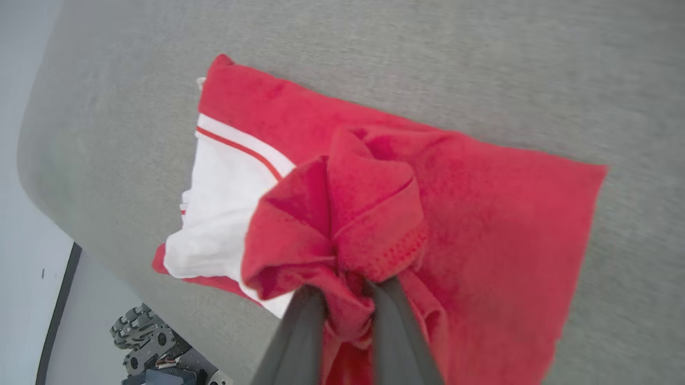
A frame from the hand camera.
**Question:** Of the two, point column 601, row 124 and point column 474, row 15, which one is farther back?
A: point column 601, row 124
B: point column 474, row 15
**Answer:** B: point column 474, row 15

**Question:** Where along the depth axis is point column 588, row 263, counting from the camera?
A: 13 mm
B: 125 mm
C: 58 mm
D: 27 mm
**Answer:** B: 125 mm

**Question:** What depth would a depth sensor at the camera report for point column 190, row 208?
A: 345 mm
B: 186 mm
**Answer:** B: 186 mm

**Question:** Next, the distance between point column 630, row 76 and point column 474, row 15.
A: 89 mm
B: 182 mm
**Answer:** A: 89 mm

**Question:** Need depth of point column 630, row 76 from the camera.
A: 188 mm
B: 88 mm
C: 129 mm
D: 274 mm
**Answer:** C: 129 mm

**Question:** Tell me which of point column 542, row 139 and point column 429, row 72 sits nearer to the lens.
A: point column 429, row 72
B: point column 542, row 139
**Answer:** B: point column 542, row 139

